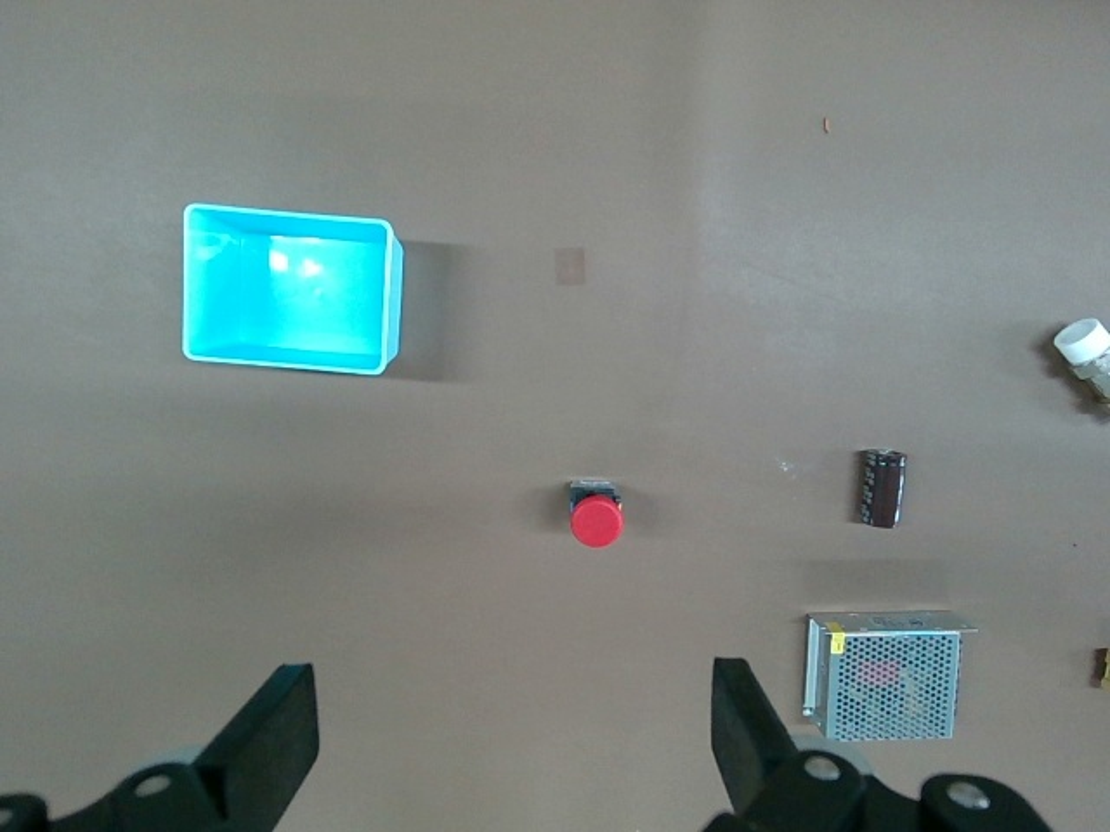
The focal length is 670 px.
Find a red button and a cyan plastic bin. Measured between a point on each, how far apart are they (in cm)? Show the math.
Red button: pixel (595, 519), depth ~ 49.3 cm
Cyan plastic bin: pixel (287, 290), depth ~ 53.9 cm
Offset across the image ~ 30.3 cm
Depth offset = 53.9 - 49.3 = 4.6 cm
Total distance = sqrt(offset across the image**2 + depth offset**2) = sqrt(30.3**2 + 4.6**2) = 30.6 cm
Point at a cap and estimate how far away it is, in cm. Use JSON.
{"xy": [1081, 342], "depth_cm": 53.0}
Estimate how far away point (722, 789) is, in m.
0.609
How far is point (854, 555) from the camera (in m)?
0.580
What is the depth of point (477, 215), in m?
0.534
